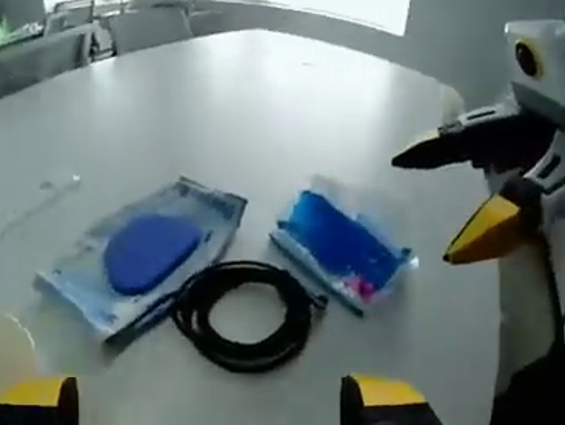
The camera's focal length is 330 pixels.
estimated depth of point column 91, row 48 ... 0.933 metres.
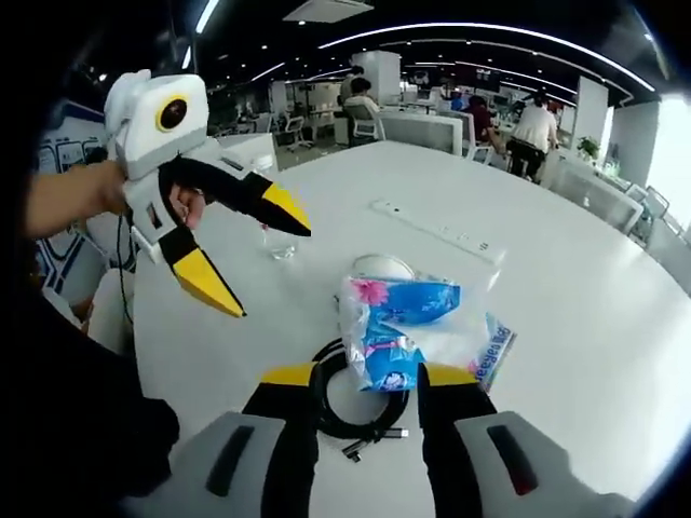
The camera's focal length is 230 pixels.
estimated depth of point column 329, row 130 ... 4.189 metres.
